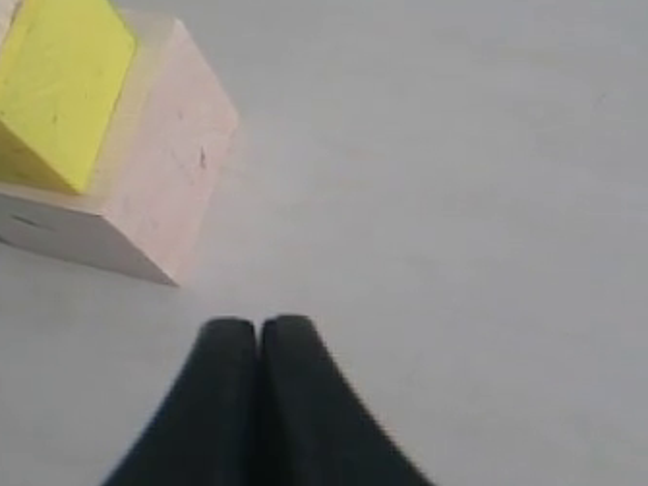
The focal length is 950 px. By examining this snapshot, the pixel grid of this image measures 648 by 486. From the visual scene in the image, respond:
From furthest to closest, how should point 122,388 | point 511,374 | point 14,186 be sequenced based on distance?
point 122,388 > point 511,374 > point 14,186

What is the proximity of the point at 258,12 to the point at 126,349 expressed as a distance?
6.35 inches

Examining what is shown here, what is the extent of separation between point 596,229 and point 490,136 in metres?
0.054

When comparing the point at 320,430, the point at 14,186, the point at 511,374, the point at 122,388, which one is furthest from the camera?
the point at 122,388

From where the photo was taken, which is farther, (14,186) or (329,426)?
(14,186)

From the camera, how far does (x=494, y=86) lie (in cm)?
39.2

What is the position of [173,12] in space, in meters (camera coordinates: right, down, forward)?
(-0.071, -0.108, 0.437)

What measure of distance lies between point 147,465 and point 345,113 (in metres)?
0.325

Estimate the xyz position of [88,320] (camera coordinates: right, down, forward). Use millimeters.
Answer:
(-97, 32, 393)

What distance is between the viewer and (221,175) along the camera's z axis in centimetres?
40.2

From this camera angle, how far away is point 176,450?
3.41 inches

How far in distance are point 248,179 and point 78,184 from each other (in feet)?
0.330

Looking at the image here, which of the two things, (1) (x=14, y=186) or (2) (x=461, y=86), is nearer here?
(1) (x=14, y=186)

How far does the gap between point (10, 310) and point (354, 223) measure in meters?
0.150

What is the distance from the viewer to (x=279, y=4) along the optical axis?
1.400 ft

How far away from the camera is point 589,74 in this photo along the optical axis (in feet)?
1.262

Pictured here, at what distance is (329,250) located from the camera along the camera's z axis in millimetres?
382

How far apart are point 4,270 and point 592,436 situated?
24.2 centimetres

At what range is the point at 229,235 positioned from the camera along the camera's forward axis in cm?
39.3

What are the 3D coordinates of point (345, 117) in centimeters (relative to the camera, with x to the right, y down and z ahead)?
(0.9, -5.3, 40.0)

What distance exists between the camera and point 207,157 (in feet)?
1.268

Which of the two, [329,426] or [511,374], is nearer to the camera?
[329,426]

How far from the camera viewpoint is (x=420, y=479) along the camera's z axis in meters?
0.085
